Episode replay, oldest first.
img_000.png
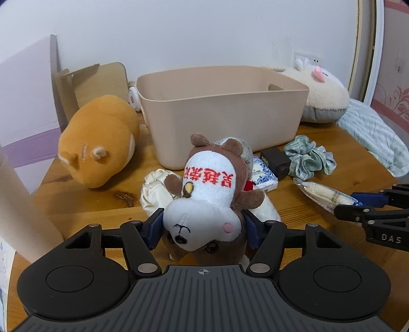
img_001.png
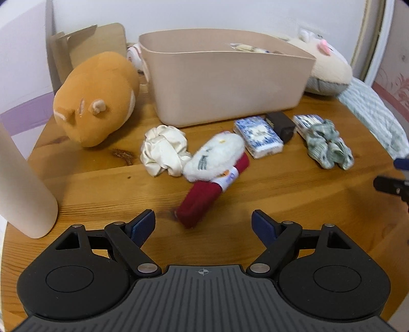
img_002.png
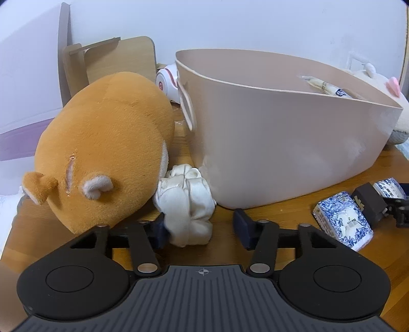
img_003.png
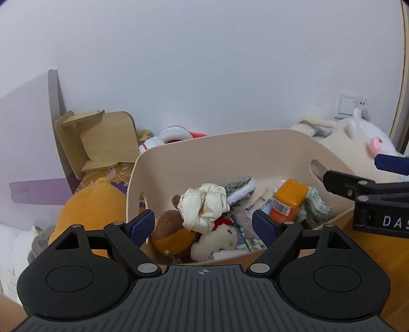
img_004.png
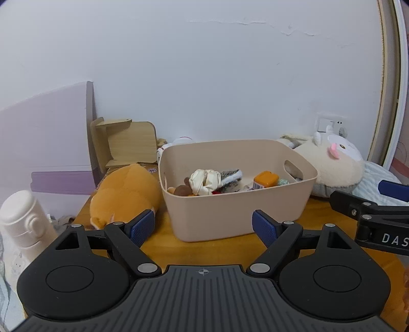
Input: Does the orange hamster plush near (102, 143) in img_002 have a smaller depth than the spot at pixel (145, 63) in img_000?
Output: yep
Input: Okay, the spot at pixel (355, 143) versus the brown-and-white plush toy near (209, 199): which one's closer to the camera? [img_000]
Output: brown-and-white plush toy near (209, 199)
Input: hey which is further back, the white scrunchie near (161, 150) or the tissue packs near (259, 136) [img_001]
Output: tissue packs
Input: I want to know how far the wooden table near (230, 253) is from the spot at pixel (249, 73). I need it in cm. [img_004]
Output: 50.5
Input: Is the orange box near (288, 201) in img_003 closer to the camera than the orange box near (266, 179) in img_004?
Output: yep
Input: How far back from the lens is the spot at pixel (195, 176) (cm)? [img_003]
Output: 33.5
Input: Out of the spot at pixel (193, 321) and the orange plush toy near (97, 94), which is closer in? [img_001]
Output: spot at pixel (193, 321)
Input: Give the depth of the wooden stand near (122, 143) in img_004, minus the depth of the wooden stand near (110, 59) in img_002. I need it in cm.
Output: 24.4
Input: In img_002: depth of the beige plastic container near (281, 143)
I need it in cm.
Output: 11.4
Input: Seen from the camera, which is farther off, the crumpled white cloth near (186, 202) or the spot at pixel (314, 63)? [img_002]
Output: spot at pixel (314, 63)
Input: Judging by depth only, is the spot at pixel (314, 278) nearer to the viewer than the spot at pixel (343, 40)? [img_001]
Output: yep
